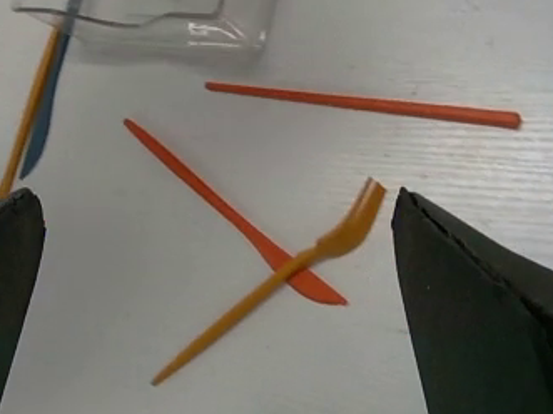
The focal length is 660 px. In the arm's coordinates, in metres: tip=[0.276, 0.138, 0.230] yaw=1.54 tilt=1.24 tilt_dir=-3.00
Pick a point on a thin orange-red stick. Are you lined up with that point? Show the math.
Thin orange-red stick: pixel (465, 116)
Going straight down, the gripper lands at: (419, 286)
Error right in the image: about 0.031 m
Error up in the image: about 0.085 m
Image right, in the arm's axes = (cos(yaw), sin(yaw)) = (cos(1.54), sin(1.54)) = (0.031, 1.000)
Image up, in the arm's axes = (-sin(yaw), cos(yaw)) = (-1.000, 0.031)
Move = error right * image right + error up * image up = 0.031 * (0.031, 1.000) + 0.085 * (-1.000, 0.031) = (-0.084, 0.034) m
New position = tip + move = (0.276, 0.138) + (-0.084, 0.034) = (0.192, 0.172) m
Length of the move = sqrt((-0.084)^2 + 0.034^2) = 0.091 m
Lined up (within 0.02 m)? 0.091 >= 0.02, so no
